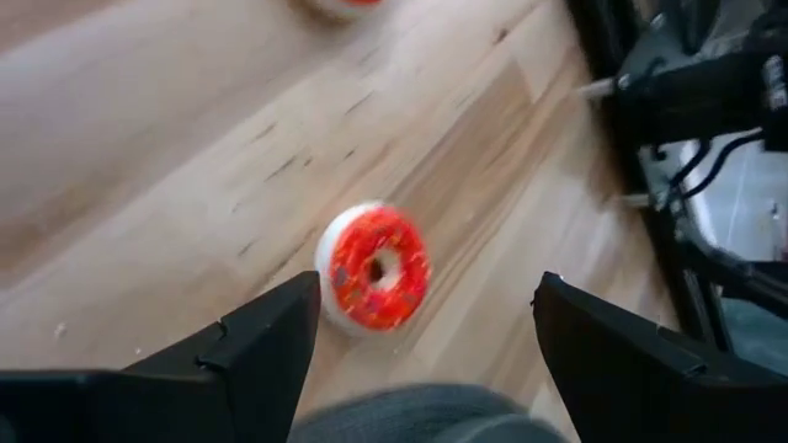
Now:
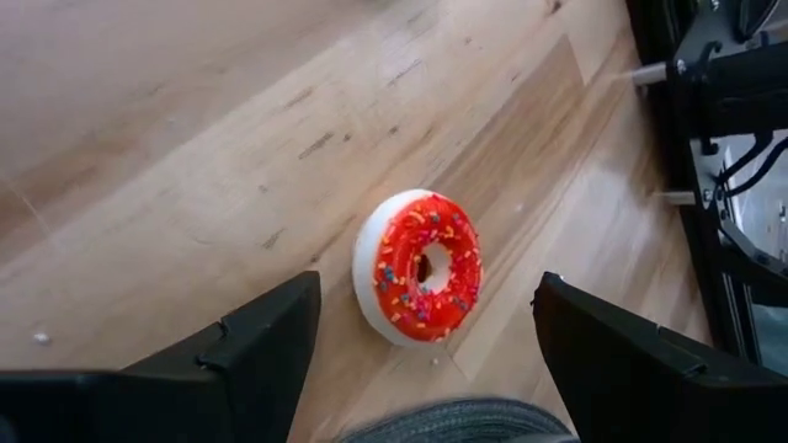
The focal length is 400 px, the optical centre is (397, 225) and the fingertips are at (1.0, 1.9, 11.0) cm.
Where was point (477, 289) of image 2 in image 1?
[427, 286]
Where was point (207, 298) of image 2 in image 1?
[195, 297]
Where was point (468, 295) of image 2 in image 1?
[417, 292]
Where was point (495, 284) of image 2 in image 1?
[451, 283]
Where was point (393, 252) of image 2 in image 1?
[346, 257]
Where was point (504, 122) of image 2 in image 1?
[454, 140]
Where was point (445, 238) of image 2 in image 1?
[393, 244]
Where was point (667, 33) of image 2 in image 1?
[610, 52]
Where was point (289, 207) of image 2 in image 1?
[259, 221]
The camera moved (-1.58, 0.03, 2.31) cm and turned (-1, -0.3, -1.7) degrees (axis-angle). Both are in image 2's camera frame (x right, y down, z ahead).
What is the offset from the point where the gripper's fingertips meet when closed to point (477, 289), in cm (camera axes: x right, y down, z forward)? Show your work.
Match in image 1: (427, 286)
Lens distortion: small
With the camera's turn undone = (427, 286) rotated by (1, 0.3, 1.7) degrees = (427, 280)
Disparity in x = 427 - 477 = -50 px
Pixels from centre = 427 - 397 = 30 px
Depth = (focal length * move right - pixels from centre * move ahead) / disparity = (400 * (-1.58) - 30 * 2.31) / (-50) = (-632 - 69.3) / (-50) = -701.3 / (-50) = 14.0 cm
Right of the camera = (x - centre x) * depth / focal length = (477 - 397) * 14.0 / 400 = 2.8 cm
Down from the camera = (y - centre y) * depth / focal length = (289 - 225) * 14.0 / 400 = 2.2 cm
Offset = (right, down, depth) - fingertips = (2.8, 2.2, 14.0) - (1.0, 1.9, 11.0) = (1.8, 0.3, 3.0) cm
Between the fingers? no
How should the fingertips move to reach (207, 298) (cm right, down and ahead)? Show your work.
Match in image 1: (195, 297)
Lens distortion: small
With the camera's turn undone = (195, 297) rotated by (1, 0.3, 1.7) degrees = (196, 284)
Disparity in y = 284 - 298 = -14 px
Pixels from centre = 284 - 225 = 59 px
Depth = (focal length * move down - pixels from centre * move ahead) / disparity = (400 * 0.03 - 59 * 2.31) / (-14) = (12 - 136.29) / (-14) = -124.29 / (-14) = 8.9 cm
Right of the camera = (x - centre x) * depth / focal length = (207 - 397) * 8.9 / 400 = -4.2 cm
Down from the camera = (y - centre y) * depth / focal length = (298 - 225) * 8.9 / 400 = 1.6 cm
Offset = (right, down, depth) - fingertips = (-4.2, 1.6, 8.9) - (1.0, 1.9, 11.0) = (-5.2, -0.3, -2.1) cm
Between the fingers? no
